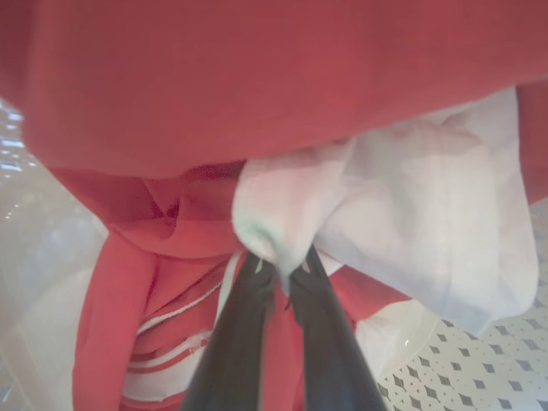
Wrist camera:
**Question:** does the surface at (71, 275) sit closer to the lens than the surface at (432, 359) does
True or false?
**Answer:** True.

**Question:** How far apart, point to point, are the surface at (513, 344) and the surface at (442, 392) (inches)?
**Answer:** 2.1 in.

**Question:** How far into the scene is the surface at (442, 392), counting from the camera (inches)?
**Answer:** 6.7 in.

**Question:** If you measured from the camera, would the surface at (513, 344) or the surface at (451, 335) be closer?
**Answer:** The surface at (513, 344).

**Question:** Depth of the surface at (440, 373) from the viewer (inches)?
**Answer:** 7.0 in.

**Question:** i need the depth for the surface at (40, 229)
Use inches.
**Answer:** 5.6 in.

**Question:** how far is the surface at (451, 335) from the surface at (71, 275) in real life
Use inches.
**Answer:** 8.6 in.

**Question:** Measure the surface at (432, 359) to the surface at (440, 373), straight line. Use inches.
**Answer:** 0.3 in.

